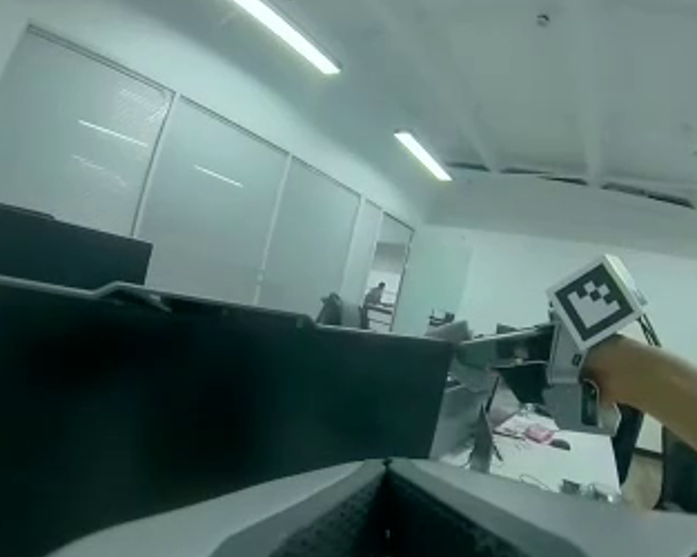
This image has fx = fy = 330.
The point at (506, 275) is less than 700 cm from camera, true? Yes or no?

yes

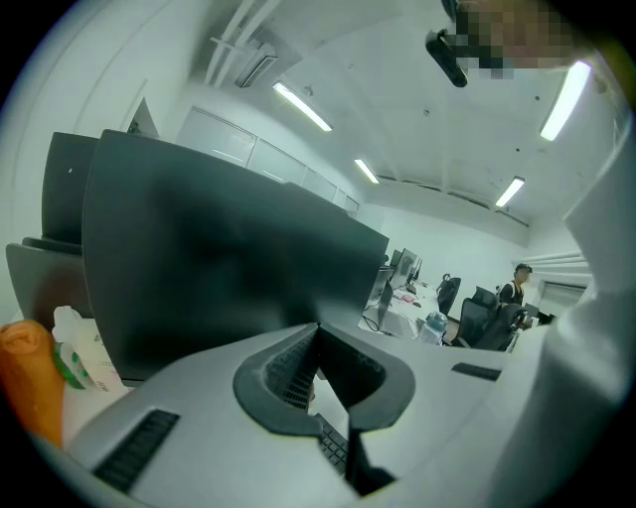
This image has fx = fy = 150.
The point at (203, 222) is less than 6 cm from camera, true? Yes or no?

no

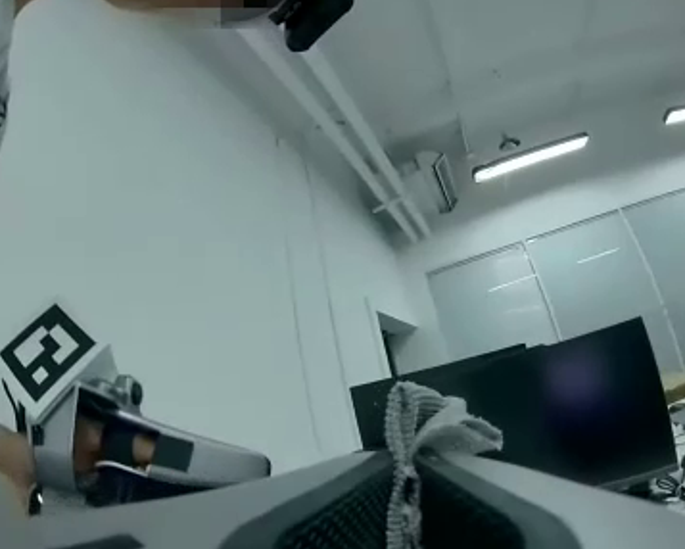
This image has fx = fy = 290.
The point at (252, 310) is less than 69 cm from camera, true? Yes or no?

no

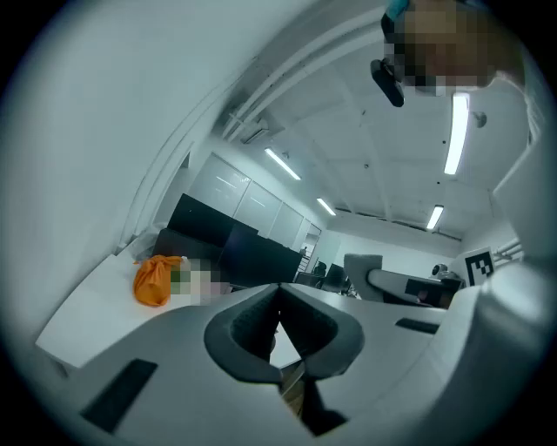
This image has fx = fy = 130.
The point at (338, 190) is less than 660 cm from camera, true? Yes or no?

yes

